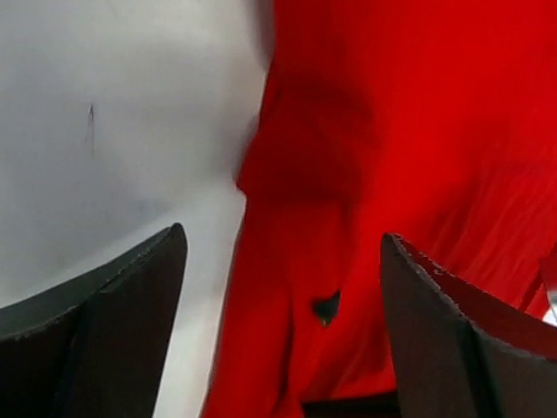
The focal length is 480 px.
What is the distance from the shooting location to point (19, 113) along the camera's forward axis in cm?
12.4

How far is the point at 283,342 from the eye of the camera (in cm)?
23.3

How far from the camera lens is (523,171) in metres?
0.33

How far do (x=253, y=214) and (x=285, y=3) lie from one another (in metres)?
0.08

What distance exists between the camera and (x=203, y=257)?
0.607ft

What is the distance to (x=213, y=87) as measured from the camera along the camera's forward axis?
0.15 meters

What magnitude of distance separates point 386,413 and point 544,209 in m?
0.24

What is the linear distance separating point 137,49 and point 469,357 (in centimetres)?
11.3

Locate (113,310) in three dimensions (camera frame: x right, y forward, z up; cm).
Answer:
(-3.2, 9.7, -2.0)

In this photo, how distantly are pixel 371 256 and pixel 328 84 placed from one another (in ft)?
0.35

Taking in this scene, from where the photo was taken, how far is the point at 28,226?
0.457 feet

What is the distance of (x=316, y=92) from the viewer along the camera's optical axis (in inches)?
6.90

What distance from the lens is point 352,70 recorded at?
0.596 feet

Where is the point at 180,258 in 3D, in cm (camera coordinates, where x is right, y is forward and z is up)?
(-2.9, 14.7, -1.5)

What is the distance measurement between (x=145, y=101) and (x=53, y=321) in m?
0.08

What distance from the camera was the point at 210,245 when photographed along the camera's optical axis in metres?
0.18

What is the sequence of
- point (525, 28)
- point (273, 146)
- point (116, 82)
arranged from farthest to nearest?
point (525, 28), point (273, 146), point (116, 82)

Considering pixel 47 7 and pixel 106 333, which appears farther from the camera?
pixel 47 7

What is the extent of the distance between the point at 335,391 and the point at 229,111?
0.20 metres

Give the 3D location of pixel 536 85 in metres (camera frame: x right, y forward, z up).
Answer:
(0.159, 0.284, 0.076)

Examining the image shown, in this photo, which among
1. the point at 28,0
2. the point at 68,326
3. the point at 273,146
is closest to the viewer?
the point at 68,326

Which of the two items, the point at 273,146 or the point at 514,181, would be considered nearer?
the point at 273,146
